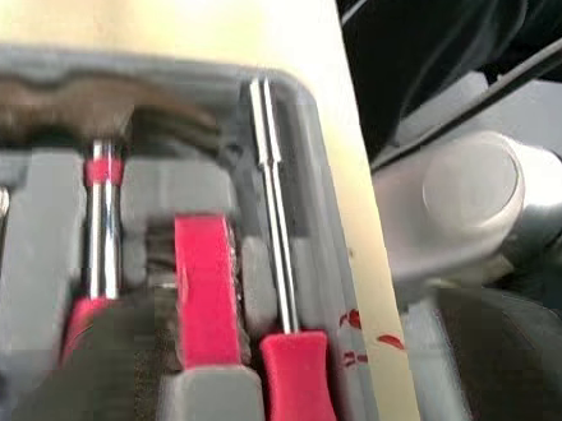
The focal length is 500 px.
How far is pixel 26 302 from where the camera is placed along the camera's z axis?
0.125 metres

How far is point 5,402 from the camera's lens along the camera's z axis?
117mm

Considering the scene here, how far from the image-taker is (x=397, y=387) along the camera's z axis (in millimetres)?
153

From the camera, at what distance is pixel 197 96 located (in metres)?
0.178

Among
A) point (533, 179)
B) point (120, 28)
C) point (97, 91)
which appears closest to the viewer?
point (97, 91)

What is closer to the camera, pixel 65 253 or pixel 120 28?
pixel 65 253

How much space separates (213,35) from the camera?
219 millimetres

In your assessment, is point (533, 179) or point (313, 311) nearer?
point (313, 311)

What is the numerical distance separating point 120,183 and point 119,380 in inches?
3.65

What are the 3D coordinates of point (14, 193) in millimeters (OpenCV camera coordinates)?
(-77, -5, 143)

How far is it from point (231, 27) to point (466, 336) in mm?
176

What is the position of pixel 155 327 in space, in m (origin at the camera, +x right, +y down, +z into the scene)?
(-0.023, 0.021, 0.090)

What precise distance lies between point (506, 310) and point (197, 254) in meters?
0.088

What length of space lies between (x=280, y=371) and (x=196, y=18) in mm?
159

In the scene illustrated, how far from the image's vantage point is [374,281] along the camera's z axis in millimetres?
170

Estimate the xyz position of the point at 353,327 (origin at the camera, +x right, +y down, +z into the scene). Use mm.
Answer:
(21, 33, 143)

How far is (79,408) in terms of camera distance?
6.1cm

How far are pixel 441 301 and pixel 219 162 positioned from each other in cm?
8.9

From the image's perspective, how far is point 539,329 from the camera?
7.6cm

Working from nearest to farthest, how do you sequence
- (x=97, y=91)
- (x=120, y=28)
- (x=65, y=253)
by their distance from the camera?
(x=65, y=253) → (x=97, y=91) → (x=120, y=28)

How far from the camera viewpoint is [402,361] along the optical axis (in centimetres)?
15.8

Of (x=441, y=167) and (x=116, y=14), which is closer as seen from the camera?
(x=116, y=14)
